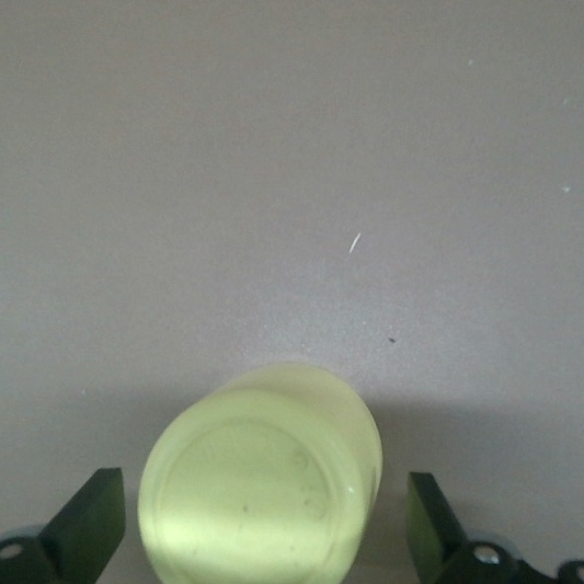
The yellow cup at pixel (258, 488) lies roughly 5.1cm from the fingertips.
